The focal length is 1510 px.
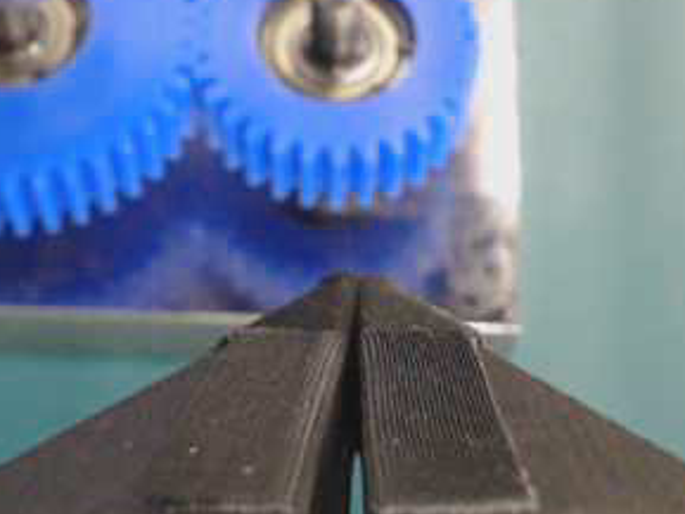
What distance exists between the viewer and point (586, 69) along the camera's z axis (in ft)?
1.317

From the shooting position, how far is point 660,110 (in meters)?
0.396

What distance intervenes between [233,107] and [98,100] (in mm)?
28

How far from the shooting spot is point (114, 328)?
1.146ft

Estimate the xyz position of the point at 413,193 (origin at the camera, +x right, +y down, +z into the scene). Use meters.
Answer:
(0.017, -0.015, 0.364)

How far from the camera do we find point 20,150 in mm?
313

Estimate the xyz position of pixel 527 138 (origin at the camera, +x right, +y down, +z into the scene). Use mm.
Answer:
(48, -31, 391)

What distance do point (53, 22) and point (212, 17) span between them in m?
0.034

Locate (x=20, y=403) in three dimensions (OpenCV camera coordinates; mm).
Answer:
(-76, 34, 356)

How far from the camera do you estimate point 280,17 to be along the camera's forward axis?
0.331 meters

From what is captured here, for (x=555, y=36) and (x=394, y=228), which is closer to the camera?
(x=394, y=228)

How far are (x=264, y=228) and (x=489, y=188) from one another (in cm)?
5.5

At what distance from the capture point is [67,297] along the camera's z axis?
34.8 centimetres

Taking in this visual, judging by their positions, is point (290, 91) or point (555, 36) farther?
point (555, 36)

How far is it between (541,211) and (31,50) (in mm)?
134

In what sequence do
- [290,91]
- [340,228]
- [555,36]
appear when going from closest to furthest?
[290,91]
[340,228]
[555,36]

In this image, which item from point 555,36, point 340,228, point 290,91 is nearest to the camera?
point 290,91

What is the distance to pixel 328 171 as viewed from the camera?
1.036ft

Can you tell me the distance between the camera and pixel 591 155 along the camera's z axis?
1.277ft

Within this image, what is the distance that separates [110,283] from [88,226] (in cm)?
1.6

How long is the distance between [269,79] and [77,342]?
0.268 ft

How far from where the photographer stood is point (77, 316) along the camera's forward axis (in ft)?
1.136
